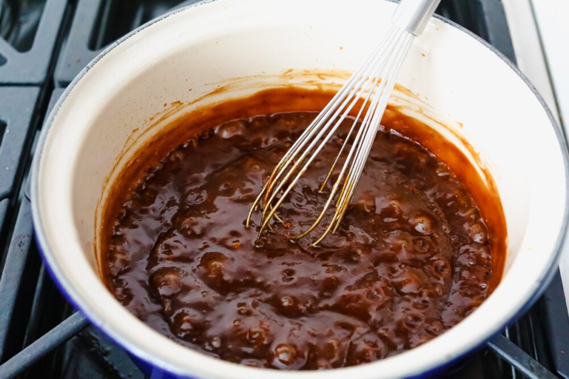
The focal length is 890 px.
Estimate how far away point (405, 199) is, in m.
0.418
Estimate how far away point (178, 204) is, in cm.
41.9
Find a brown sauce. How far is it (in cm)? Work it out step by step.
Location: (283, 279)
Endpoints: (106, 231), (502, 251)
Apparent size = sqrt((502 - 106)^2 + (251 - 231)^2) = 397 px
Real size: about 17.7 cm
Depth = focal length * real size / apparent size = 890 * 17.7 / 397 = 39.7 cm
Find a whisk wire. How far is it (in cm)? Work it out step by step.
Location: (325, 129)
Endpoints: (260, 233), (408, 32)
Apparent size = sqrt((408 - 260)^2 + (233 - 32)^2) = 250 px
Real size: about 11.3 cm
Depth = focal length * real size / apparent size = 890 * 11.3 / 250 = 40.2 cm
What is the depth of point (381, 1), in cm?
40.8
